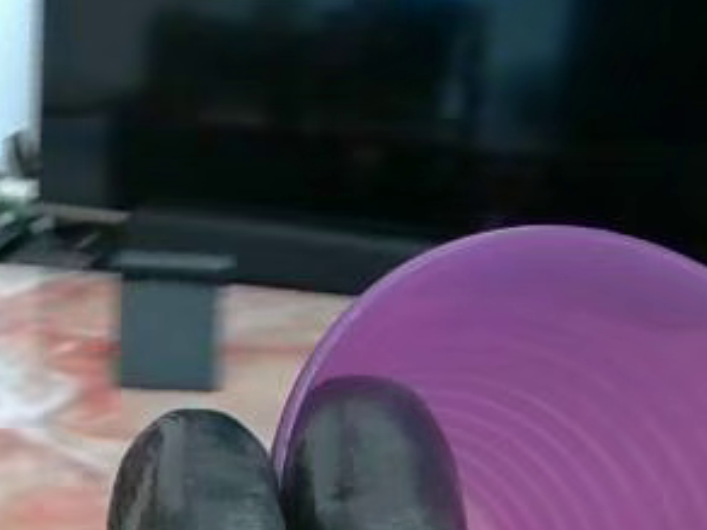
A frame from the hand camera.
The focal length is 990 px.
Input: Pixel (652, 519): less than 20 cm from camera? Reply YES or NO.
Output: YES
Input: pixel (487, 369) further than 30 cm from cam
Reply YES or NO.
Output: NO
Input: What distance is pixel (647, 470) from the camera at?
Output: The camera is 14.4 cm from pixel (647, 470).
